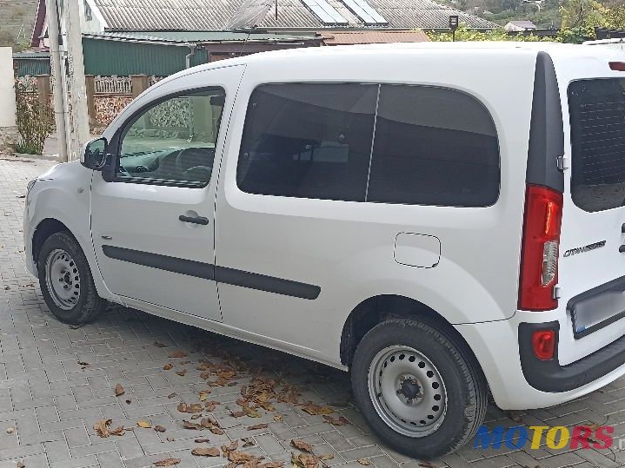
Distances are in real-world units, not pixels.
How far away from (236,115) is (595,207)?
2127 millimetres

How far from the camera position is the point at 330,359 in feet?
14.0

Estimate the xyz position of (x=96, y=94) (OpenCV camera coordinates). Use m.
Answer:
(-5.50, -3.57, 18.74)

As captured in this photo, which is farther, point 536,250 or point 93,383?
point 93,383

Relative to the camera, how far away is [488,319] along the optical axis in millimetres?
3508

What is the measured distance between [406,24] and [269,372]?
110ft

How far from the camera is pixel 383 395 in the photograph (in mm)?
4030

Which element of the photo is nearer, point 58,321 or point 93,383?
point 93,383

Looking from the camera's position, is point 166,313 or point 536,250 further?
point 166,313

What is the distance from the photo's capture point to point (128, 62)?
19541mm

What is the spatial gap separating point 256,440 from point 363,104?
1944 mm

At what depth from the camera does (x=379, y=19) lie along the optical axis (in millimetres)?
34494

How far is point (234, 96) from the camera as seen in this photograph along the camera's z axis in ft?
14.8

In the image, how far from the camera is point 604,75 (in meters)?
3.72

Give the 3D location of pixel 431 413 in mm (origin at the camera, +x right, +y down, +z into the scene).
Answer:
(625, 944, 3868)

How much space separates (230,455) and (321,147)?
1745mm

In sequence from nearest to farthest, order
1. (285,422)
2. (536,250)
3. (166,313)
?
(536,250) < (285,422) < (166,313)

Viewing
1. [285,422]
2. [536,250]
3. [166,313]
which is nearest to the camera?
[536,250]

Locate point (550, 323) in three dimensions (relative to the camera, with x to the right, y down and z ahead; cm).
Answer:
(111, 42, 344)

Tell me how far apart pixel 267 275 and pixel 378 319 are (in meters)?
0.72

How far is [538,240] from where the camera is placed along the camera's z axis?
3.36m

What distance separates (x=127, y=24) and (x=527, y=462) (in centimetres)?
3326

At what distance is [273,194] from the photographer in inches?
169
